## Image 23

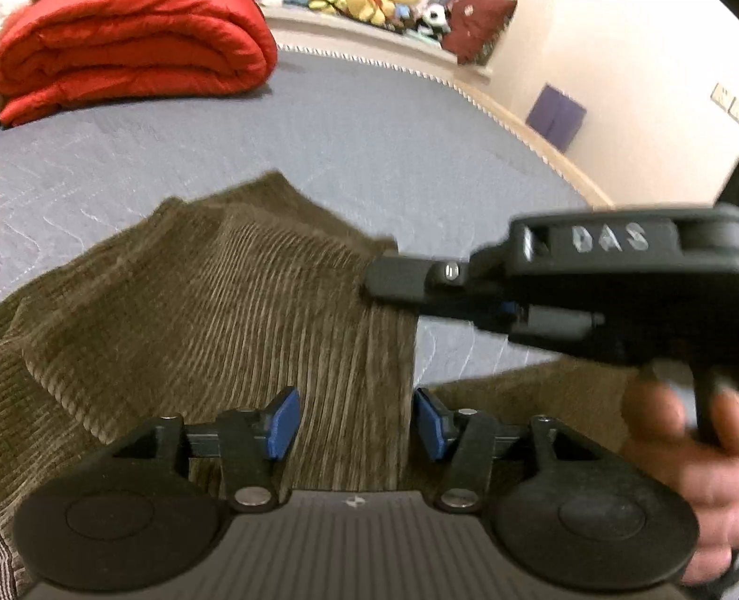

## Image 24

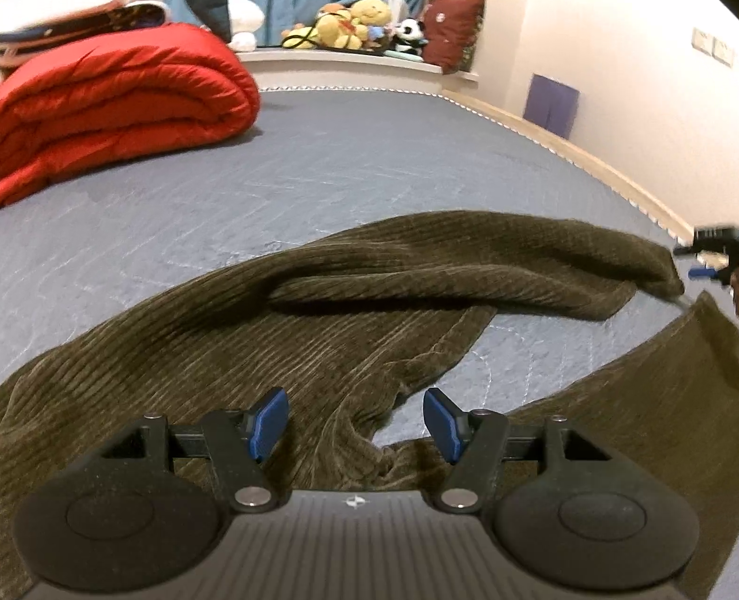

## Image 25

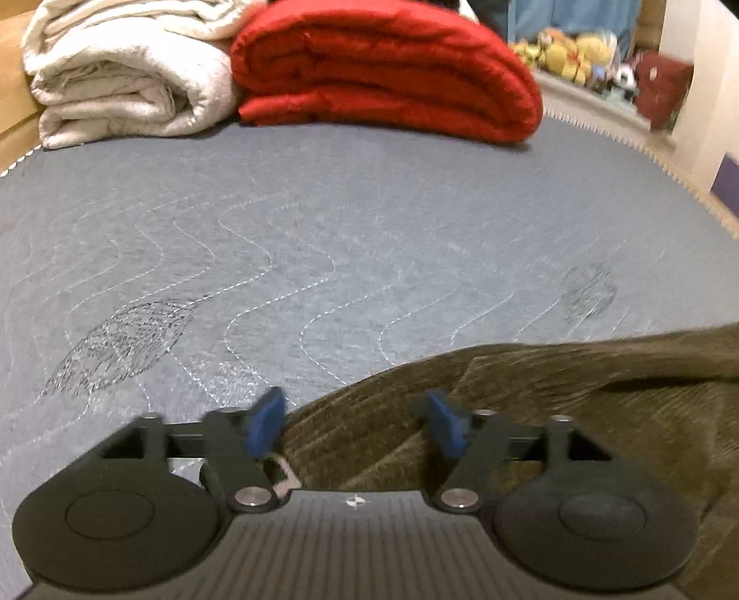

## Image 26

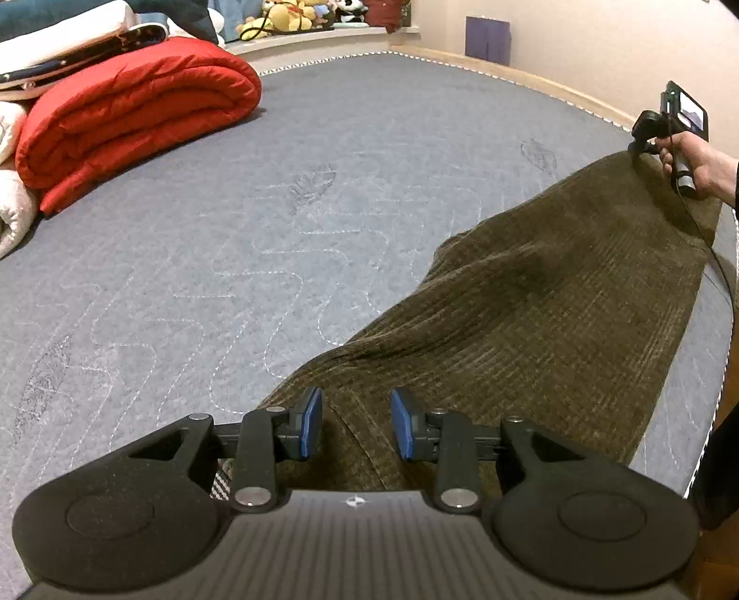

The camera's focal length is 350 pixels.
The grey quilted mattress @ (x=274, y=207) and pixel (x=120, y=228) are 25.9 centimeters apart.
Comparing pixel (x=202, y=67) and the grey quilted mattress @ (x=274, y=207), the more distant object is pixel (x=202, y=67).
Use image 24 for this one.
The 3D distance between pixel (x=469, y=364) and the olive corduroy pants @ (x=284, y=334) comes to 14.3 centimeters.
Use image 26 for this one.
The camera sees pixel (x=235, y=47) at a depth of 98.1 centimeters.
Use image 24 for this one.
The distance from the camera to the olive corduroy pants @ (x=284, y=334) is 24.9 centimeters.
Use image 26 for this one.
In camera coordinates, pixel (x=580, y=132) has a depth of 69.3 centimeters.
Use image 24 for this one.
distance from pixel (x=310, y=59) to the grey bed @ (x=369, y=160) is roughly 73.6 centimeters
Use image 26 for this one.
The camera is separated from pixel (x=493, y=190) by 45.9 centimeters.
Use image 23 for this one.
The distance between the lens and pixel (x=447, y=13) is 115.5 centimeters.
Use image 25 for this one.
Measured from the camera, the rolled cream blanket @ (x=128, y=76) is 45.3 centimeters away.
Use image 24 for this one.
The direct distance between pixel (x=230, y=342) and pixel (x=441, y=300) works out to 17.3 centimeters.
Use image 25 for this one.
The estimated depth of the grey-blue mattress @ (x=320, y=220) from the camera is 36.0 centimeters.
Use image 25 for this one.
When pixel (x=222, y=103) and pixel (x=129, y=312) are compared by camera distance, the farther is pixel (x=222, y=103).
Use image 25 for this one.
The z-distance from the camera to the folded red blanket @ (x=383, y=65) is 50.7 centimeters.
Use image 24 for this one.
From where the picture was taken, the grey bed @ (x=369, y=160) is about 56.9 centimeters away.
